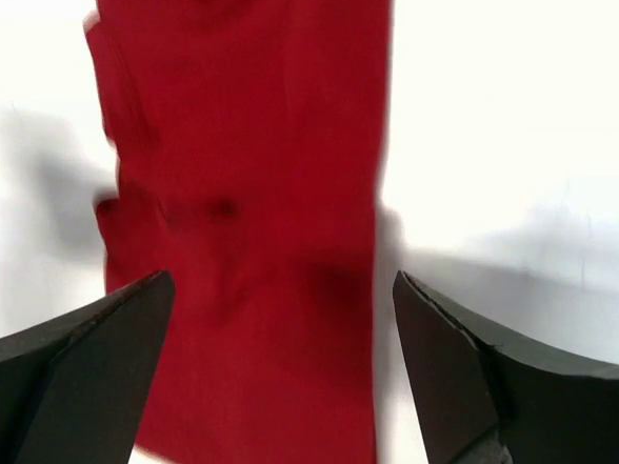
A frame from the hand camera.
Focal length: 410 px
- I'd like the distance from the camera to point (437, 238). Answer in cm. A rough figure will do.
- 22 centimetres
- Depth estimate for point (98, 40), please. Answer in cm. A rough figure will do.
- 32 centimetres
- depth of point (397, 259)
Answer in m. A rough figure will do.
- 0.23 metres
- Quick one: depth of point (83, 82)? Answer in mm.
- 331 millimetres
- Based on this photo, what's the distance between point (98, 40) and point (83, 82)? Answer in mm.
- 37 millimetres
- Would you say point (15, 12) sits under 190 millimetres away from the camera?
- no
